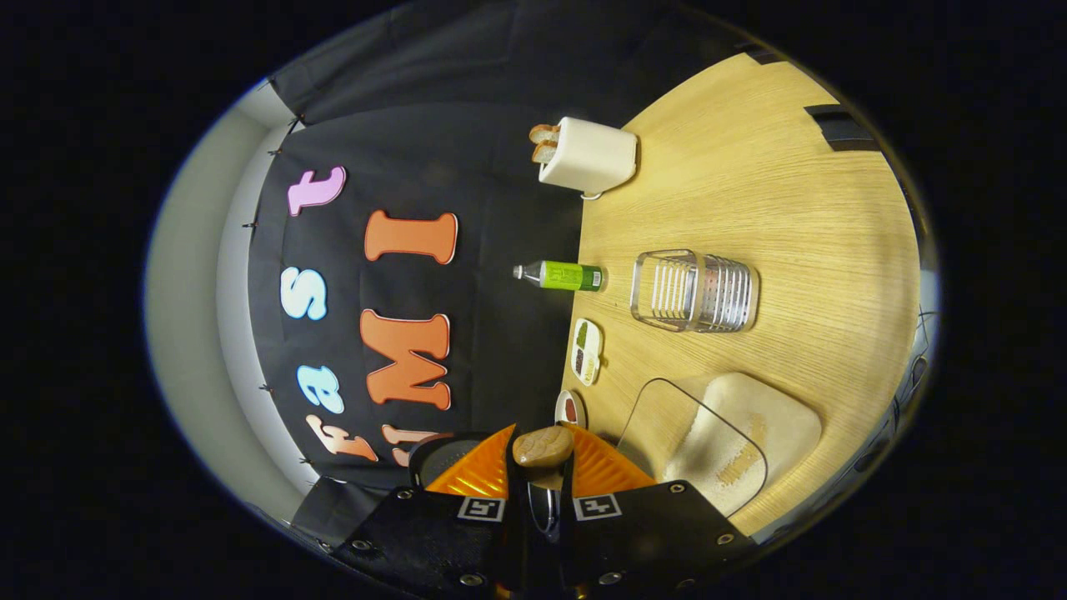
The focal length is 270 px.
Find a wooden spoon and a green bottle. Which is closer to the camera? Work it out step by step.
Wooden spoon: pixel (542, 447), depth ≈ 10.4 cm
Green bottle: pixel (563, 276), depth ≈ 55.2 cm
Compare the depths: 10.4 < 55.2
Closer: wooden spoon
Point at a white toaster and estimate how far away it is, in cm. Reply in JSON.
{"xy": [587, 154], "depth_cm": 37.7}
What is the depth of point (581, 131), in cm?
35.6
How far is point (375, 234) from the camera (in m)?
0.694
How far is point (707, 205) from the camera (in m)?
0.273
